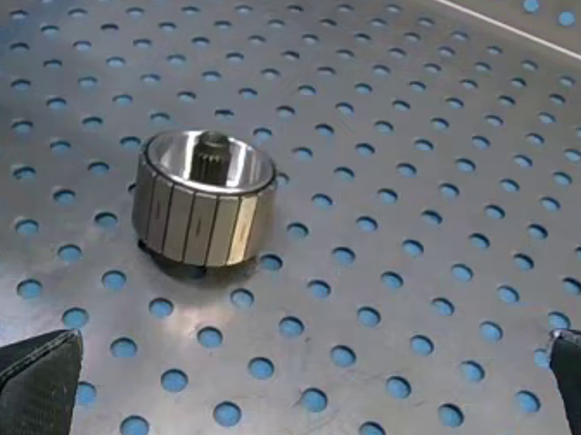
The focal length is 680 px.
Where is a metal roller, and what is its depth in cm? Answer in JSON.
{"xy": [203, 204], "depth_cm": 16.7}
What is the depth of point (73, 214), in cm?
19.5
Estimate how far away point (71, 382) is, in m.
0.098
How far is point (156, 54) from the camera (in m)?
0.247
